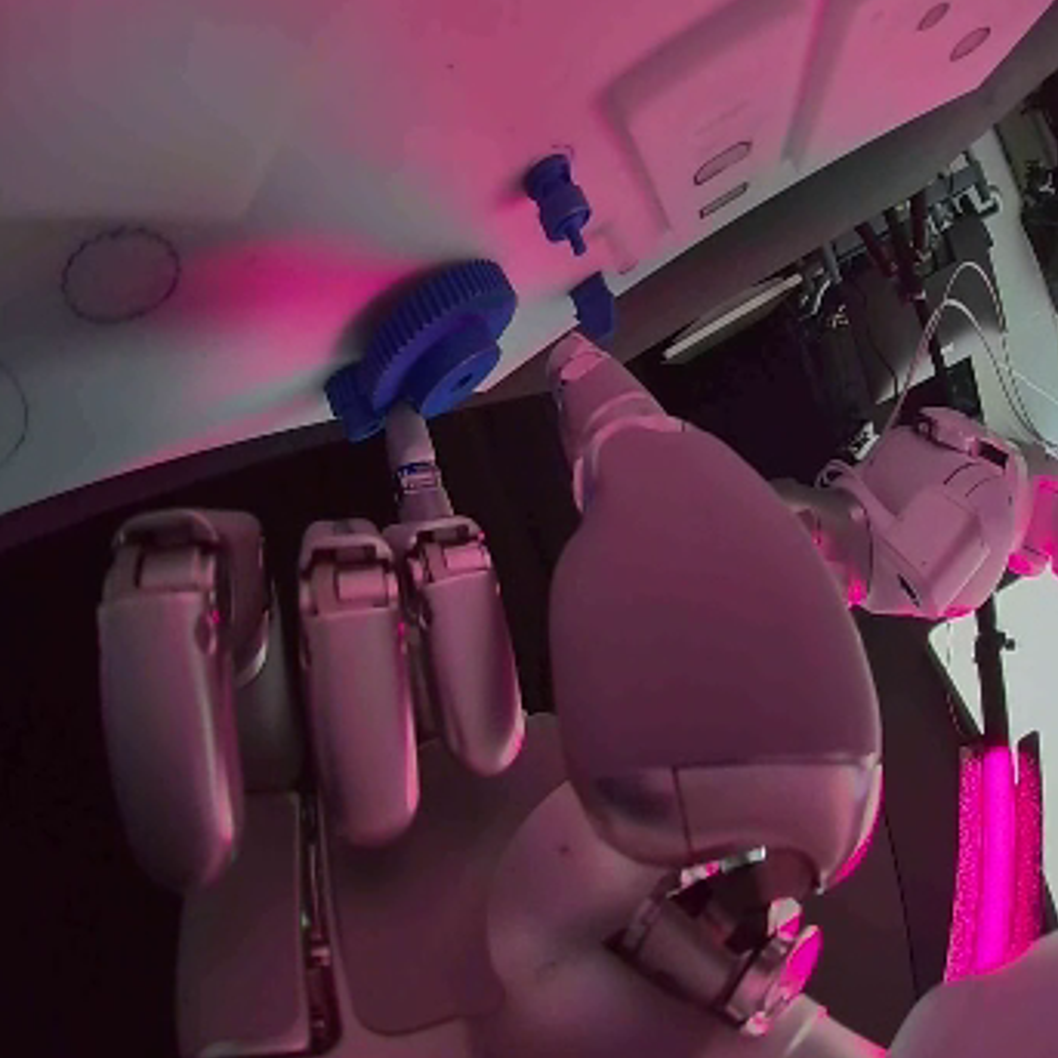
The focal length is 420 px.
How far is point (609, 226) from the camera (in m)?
0.160
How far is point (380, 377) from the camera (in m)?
0.135
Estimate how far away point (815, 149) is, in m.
0.146
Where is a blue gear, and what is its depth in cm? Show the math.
Position in the image: (439, 340)
Opposite edges: (347, 433), (504, 276)
Size in the image = sqrt((504 - 347)^2 + (433 - 276)^2) = 222 px
Actual size: about 7.5 cm
Depth = focal length * actual size / size in the image = 420 * 7.5 / 222 = 14.2 cm
